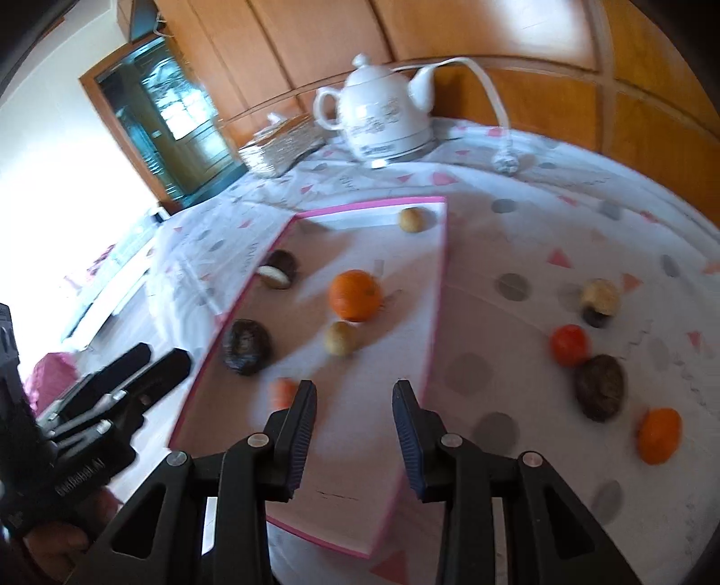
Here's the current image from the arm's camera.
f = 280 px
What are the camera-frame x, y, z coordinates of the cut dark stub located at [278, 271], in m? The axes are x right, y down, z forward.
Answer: [-0.072, -0.041, 0.259]
